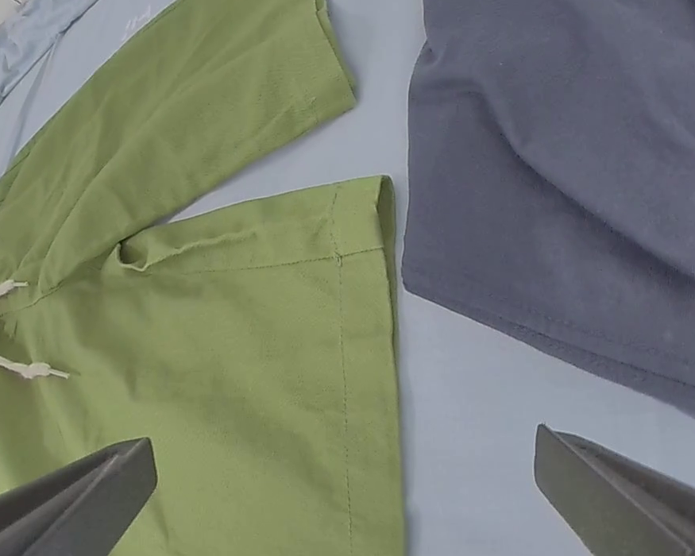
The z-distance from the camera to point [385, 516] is 138mm.
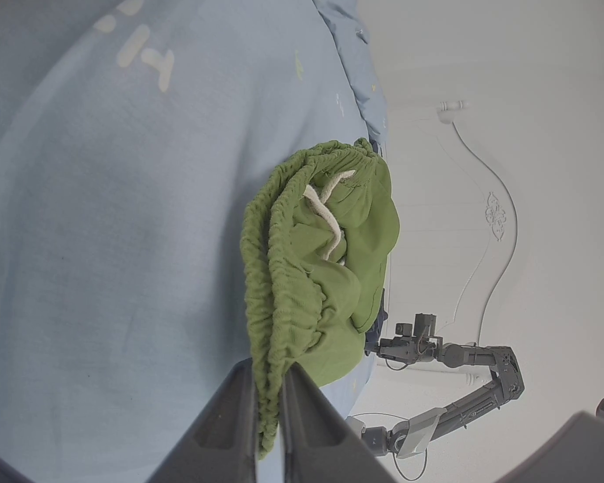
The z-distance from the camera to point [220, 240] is 122mm.
